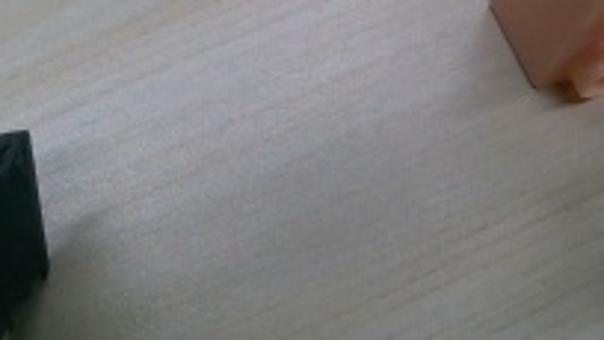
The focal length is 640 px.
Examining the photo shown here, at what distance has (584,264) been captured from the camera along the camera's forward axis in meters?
0.10

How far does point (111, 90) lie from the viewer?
11.0 cm

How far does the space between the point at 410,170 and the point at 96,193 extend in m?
0.05

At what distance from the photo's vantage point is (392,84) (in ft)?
0.36

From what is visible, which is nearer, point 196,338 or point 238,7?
point 196,338

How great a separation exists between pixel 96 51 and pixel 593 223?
0.09 meters

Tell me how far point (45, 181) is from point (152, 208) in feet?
0.06

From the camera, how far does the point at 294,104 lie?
109 millimetres

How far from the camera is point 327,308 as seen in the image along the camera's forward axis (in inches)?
3.81

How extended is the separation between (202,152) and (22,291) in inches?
1.41

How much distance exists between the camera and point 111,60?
11.2cm

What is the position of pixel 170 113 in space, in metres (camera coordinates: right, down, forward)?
(-0.022, -0.010, 0.109)

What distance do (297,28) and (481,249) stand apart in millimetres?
50

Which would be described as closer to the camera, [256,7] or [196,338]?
[196,338]

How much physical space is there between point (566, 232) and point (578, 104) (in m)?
0.02

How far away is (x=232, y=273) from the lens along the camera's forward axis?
9.9 centimetres

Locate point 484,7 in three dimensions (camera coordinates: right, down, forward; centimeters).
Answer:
(3.4, -3.0, 11.7)

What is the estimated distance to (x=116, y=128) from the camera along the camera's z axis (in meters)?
0.11

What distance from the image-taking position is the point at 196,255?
0.10 m

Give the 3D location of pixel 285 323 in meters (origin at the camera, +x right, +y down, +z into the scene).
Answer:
(-0.002, 0.022, 0.096)
